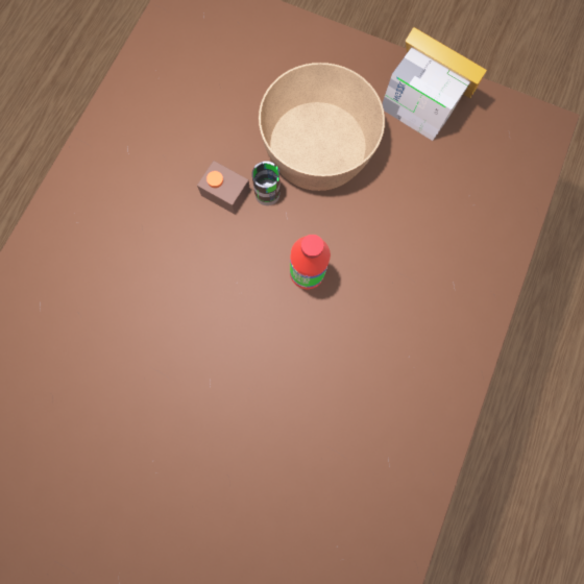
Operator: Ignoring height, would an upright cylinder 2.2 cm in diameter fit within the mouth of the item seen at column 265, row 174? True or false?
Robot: true
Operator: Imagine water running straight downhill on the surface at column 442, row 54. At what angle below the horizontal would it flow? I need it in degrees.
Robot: about 30 degrees
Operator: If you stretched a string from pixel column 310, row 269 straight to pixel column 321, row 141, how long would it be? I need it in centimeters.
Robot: about 28.3 cm
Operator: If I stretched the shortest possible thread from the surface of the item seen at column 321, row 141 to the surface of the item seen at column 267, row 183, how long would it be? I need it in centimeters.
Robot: about 0.6 cm
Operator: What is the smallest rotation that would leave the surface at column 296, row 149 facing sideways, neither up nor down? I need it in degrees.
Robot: about 90 degrees
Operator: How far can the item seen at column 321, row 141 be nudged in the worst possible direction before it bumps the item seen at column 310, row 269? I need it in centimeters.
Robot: about 10.3 cm
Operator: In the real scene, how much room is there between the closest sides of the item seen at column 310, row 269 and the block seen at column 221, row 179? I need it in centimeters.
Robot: about 12.9 cm
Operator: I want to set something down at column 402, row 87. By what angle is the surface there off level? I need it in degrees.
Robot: about 89 degrees
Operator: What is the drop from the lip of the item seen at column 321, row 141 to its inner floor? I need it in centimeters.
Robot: about 8.1 cm
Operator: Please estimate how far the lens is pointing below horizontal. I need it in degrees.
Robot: about 78 degrees
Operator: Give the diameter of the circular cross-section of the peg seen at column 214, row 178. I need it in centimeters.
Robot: about 2.6 cm
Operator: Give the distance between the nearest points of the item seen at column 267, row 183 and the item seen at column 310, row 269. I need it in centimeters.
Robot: about 10.3 cm
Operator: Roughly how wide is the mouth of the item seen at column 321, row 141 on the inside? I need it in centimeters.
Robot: about 19.4 cm
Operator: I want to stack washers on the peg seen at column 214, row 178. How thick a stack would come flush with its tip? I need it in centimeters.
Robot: about 0.9 cm
